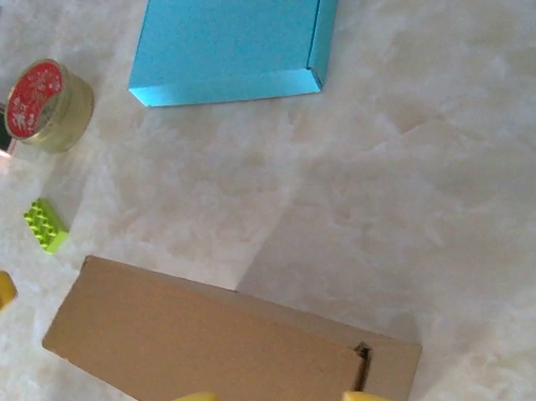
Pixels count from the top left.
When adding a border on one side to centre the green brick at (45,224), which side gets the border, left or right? left
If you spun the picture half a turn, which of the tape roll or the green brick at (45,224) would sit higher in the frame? the green brick
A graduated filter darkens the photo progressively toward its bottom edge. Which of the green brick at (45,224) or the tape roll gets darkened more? the green brick
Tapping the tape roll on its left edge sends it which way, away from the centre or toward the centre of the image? toward the centre
